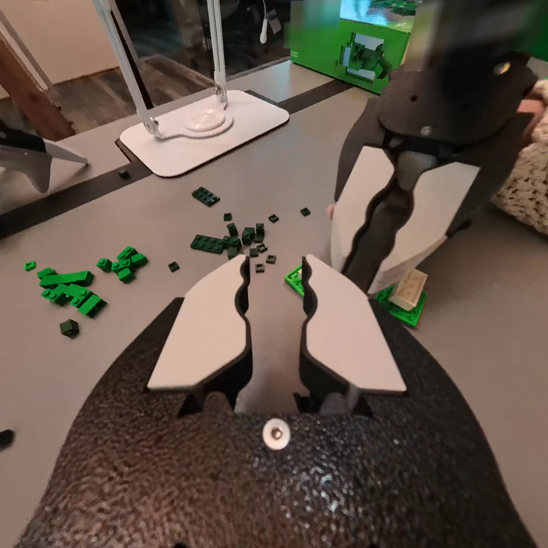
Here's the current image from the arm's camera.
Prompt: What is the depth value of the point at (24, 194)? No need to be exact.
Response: about 29 centimetres

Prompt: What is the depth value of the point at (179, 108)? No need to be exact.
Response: about 40 centimetres

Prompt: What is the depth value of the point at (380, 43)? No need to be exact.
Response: about 34 centimetres

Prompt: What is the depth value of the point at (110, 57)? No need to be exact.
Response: about 260 centimetres

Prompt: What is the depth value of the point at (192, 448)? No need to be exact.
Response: about 5 centimetres

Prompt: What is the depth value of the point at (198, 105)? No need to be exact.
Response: about 39 centimetres

